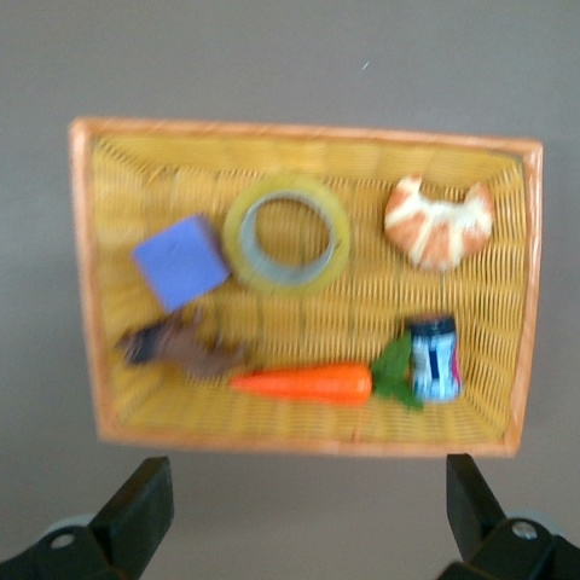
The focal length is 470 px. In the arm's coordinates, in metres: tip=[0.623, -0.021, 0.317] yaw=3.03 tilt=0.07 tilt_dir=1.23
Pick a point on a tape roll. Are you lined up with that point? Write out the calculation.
Tape roll: at (254, 266)
Going straight down, the gripper lands at: (332, 294)
Offset right in the picture ~ -0.069 m
Offset up in the picture ~ 0.035 m
Picture right, in the arm's axes = (cos(yaw), sin(yaw)) = (cos(3.03), sin(3.03)) = (-0.994, 0.111)
Picture up, in the arm's axes = (-sin(yaw), cos(yaw)) = (-0.111, -0.994)
Move = offset right * picture right + offset up * picture up = -0.069 * (-0.994, 0.111) + 0.035 * (-0.111, -0.994) = (0.065, -0.042) m
New position = tip + move = (0.623, -0.021) + (0.065, -0.042) = (0.688, -0.063) m
Length of the move = sqrt(0.065**2 + (-0.042)**2) = 0.077 m
Lined up (within 0.02 m)? 0.077 >= 0.02, so no
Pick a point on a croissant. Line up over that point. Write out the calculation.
Croissant: at (439, 232)
Going straight down, the gripper lands at: (332, 294)
Offset right in the picture ~ 0.099 m
Offset up in the picture ~ 0.063 m
Picture right, in the arm's axes = (cos(yaw), sin(yaw)) = (cos(3.03), sin(3.03)) = (-0.994, 0.111)
Picture up, in the arm's axes = (-sin(yaw), cos(yaw)) = (-0.111, -0.994)
Move = offset right * picture right + offset up * picture up = 0.099 * (-0.994, 0.111) + 0.063 * (-0.111, -0.994) = (-0.105, -0.052) m
New position = tip + move = (0.623, -0.021) + (-0.105, -0.052) = (0.518, -0.073) m
Length of the move = sqrt((-0.105)**2 + (-0.052)**2) = 0.117 m
Lined up before the move (within 0.02 m)? 0.117 >= 0.02, so no
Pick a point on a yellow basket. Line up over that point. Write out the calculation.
Yellow basket: at (143, 174)
Going straight down, the gripper lands at: (332, 294)
Offset right in the picture ~ -0.170 m
Offset up in the picture ~ 0.120 m
Picture right, in the arm's axes = (cos(yaw), sin(yaw)) = (cos(3.03), sin(3.03)) = (-0.994, 0.111)
Picture up, in the arm's axes = (-sin(yaw), cos(yaw)) = (-0.111, -0.994)
Move = offset right * picture right + offset up * picture up = -0.170 * (-0.994, 0.111) + 0.120 * (-0.111, -0.994) = (0.156, -0.138) m
New position = tip + move = (0.623, -0.021) + (0.156, -0.138) = (0.779, -0.159) m
Length of the move = sqrt(0.156**2 + (-0.138)**2) = 0.208 m
Lined up before the move (within 0.02 m)? 0.208 >= 0.02, so no
